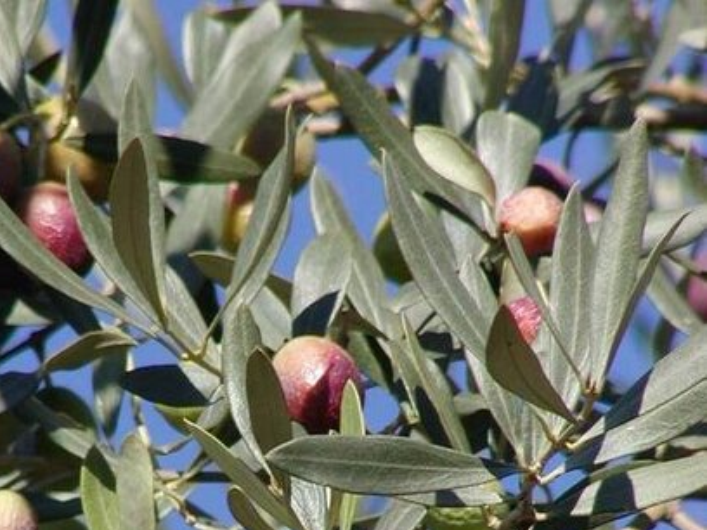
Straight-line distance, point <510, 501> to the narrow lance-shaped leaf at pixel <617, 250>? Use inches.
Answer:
2 in.
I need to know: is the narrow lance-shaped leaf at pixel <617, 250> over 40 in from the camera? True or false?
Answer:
False.
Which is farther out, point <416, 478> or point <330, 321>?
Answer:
Point <330, 321>.
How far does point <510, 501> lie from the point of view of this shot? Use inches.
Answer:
24 in.
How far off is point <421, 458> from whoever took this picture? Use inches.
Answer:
23 in.
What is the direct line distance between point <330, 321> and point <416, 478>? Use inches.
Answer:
4 in.
